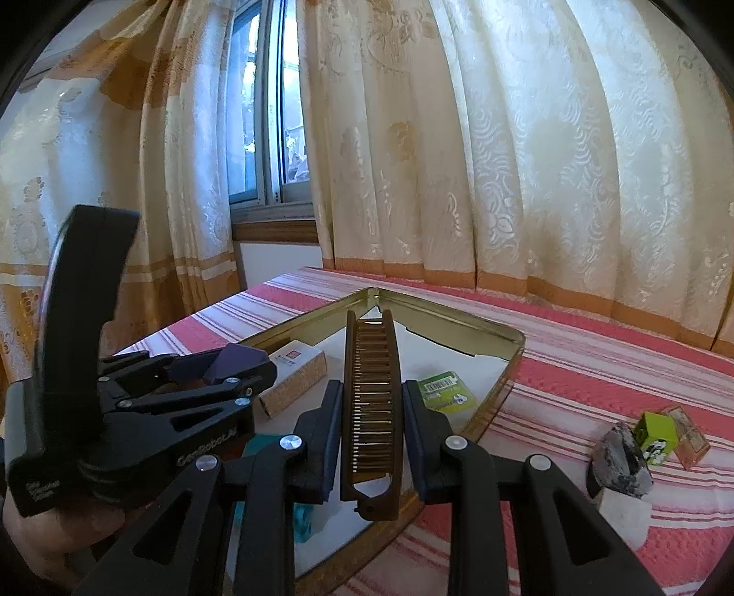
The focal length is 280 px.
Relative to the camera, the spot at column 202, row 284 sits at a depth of 0.795 m.
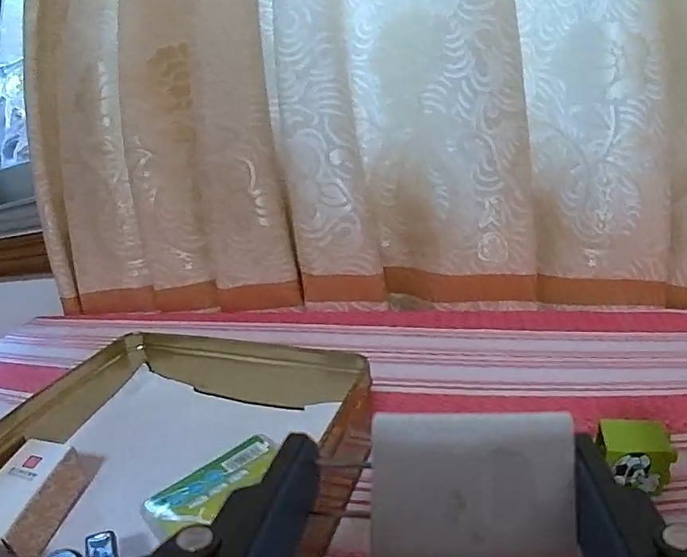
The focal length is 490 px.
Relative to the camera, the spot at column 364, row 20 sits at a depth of 0.450 m.
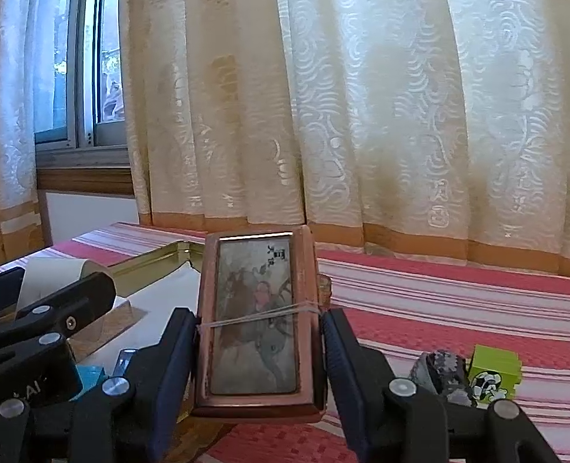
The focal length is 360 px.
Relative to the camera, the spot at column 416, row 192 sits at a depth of 0.470 m.
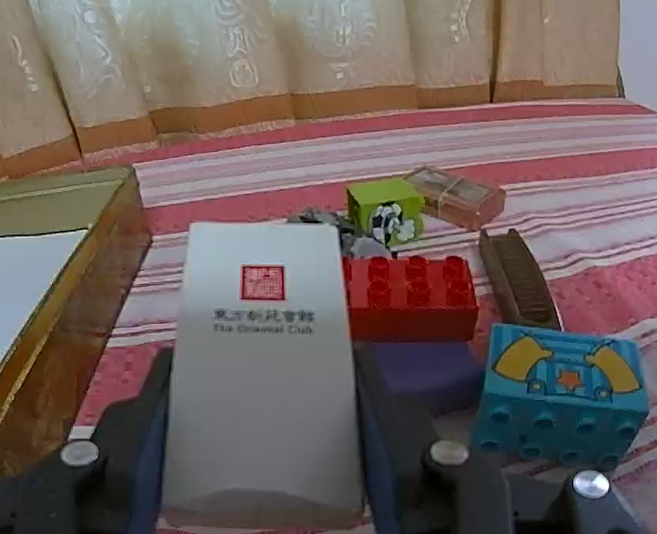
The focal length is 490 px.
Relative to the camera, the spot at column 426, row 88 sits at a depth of 0.556 m.
